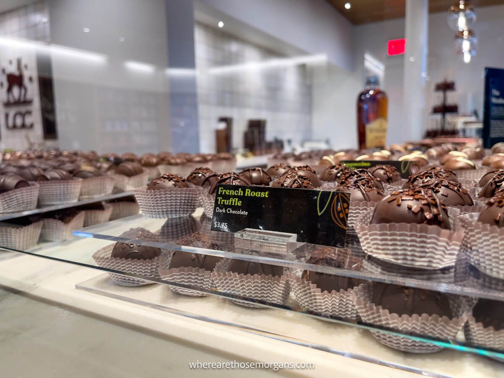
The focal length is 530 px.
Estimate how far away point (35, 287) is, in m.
0.35
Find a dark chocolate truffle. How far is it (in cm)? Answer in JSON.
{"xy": [410, 300], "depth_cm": 24.9}
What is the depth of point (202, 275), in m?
0.31
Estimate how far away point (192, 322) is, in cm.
29.2
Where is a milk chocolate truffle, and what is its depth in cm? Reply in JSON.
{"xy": [411, 208], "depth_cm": 26.0}
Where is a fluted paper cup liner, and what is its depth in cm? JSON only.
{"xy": [405, 324], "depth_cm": 24.1}
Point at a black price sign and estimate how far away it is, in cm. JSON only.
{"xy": [284, 212], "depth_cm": 28.0}
